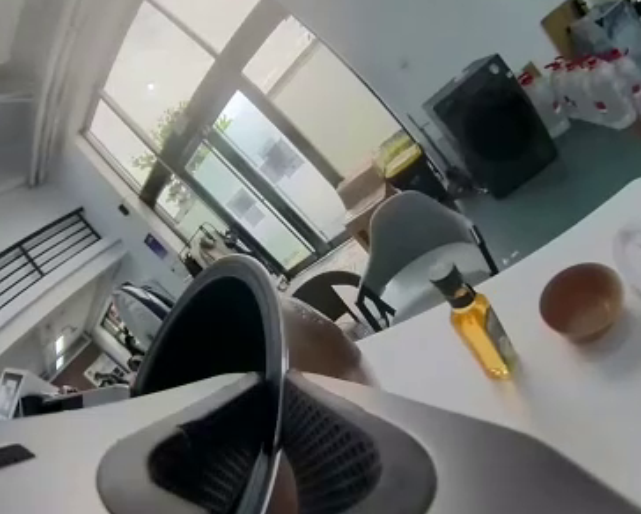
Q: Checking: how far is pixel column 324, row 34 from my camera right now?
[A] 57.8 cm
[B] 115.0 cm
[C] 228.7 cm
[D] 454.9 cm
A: [C] 228.7 cm
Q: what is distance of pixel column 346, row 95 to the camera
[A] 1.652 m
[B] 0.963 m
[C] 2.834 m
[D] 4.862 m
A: [C] 2.834 m
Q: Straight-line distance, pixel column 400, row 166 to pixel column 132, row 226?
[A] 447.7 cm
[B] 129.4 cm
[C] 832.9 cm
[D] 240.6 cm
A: [A] 447.7 cm
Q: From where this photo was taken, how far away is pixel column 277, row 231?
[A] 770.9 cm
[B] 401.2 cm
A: [B] 401.2 cm
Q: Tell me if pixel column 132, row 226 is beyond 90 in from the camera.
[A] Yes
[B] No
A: [A] Yes
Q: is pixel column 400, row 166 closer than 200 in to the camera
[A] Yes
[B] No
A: [A] Yes
